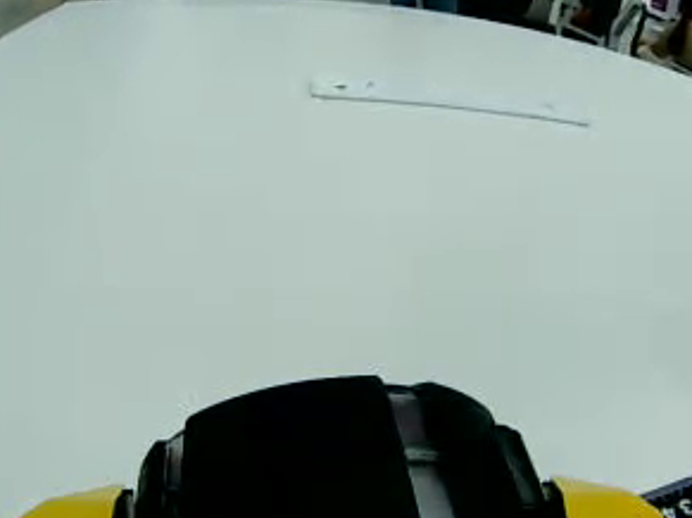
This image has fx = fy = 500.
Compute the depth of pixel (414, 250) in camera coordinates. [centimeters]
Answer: approx. 26.6 cm
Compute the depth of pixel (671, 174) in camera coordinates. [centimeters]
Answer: approx. 42.4 cm
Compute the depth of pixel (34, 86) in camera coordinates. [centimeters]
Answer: approx. 41.1 cm
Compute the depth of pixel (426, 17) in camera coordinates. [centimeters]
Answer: approx. 87.9 cm
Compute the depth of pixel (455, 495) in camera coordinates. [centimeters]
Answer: approx. 7.4 cm
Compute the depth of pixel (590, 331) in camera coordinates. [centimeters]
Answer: approx. 22.9 cm
